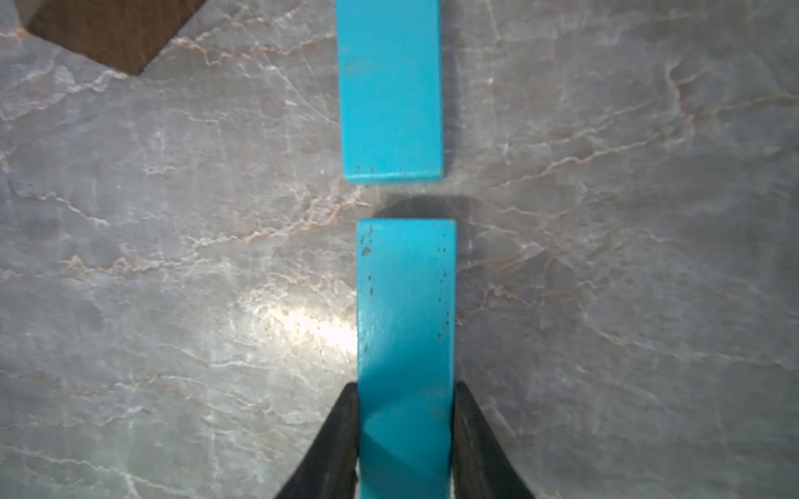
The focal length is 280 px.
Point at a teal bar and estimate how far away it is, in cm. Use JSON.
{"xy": [406, 250], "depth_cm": 7.9}
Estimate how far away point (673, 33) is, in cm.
8.0
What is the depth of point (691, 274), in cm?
8.4
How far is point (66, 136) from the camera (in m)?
0.113
